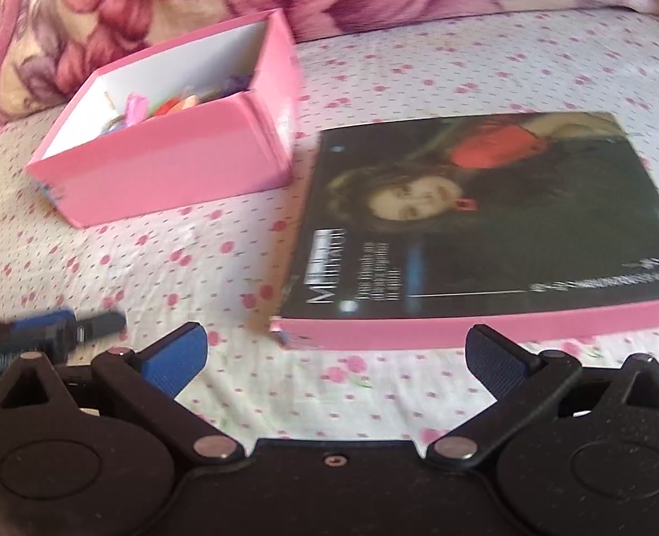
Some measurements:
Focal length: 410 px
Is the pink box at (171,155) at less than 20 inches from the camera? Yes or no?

yes

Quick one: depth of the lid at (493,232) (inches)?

9.7

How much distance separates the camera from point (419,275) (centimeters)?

24.1

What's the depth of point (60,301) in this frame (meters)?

0.351

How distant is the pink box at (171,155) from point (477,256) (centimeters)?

25.9

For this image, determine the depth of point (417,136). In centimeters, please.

32.1

